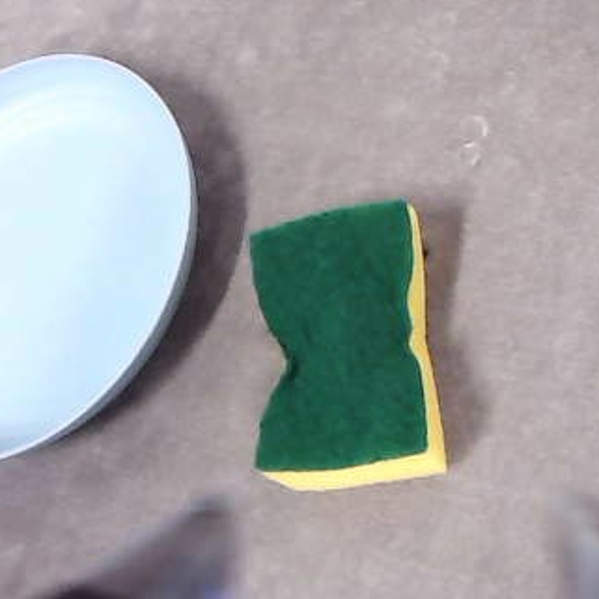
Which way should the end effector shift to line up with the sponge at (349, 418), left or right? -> left
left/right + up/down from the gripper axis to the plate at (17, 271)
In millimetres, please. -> 185 millimetres left and 44 millimetres down
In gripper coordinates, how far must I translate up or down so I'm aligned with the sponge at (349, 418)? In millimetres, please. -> 59 millimetres down
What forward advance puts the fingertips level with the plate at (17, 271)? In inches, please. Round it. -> 11 inches
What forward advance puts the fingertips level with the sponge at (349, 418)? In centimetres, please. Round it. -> 15 centimetres
